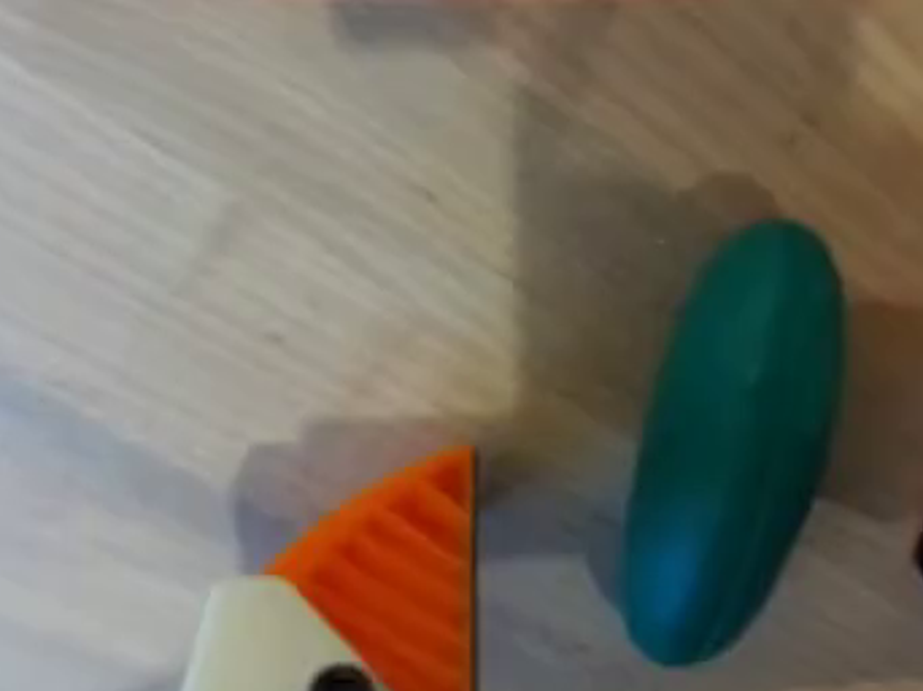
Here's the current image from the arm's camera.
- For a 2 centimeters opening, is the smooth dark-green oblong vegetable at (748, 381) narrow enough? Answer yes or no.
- no
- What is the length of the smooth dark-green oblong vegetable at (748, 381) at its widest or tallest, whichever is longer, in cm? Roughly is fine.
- 8 centimeters
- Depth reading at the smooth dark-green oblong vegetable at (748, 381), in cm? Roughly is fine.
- 16 centimeters
